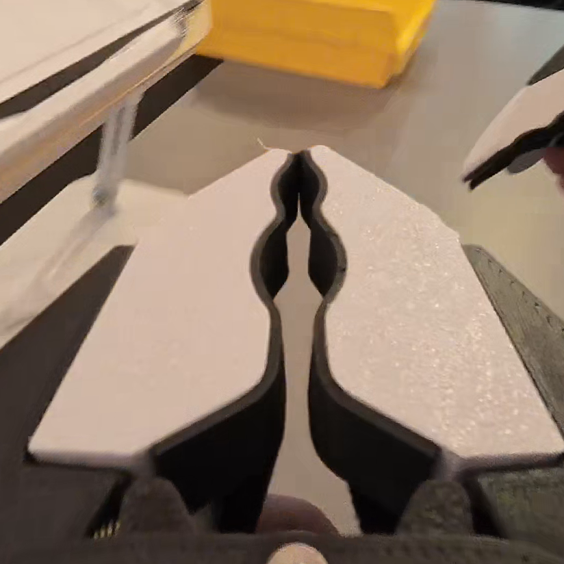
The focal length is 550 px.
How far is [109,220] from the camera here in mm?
476

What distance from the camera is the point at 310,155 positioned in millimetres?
116

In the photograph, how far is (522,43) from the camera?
2.334 ft

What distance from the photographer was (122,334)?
8.1 cm

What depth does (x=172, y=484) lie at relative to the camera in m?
0.070

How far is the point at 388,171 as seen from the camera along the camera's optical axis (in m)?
0.523

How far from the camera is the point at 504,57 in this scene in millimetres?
684

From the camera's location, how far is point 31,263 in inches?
17.49

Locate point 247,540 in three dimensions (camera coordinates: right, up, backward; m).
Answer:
(-0.003, -0.023, -0.056)

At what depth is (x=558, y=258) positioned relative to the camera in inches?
17.39
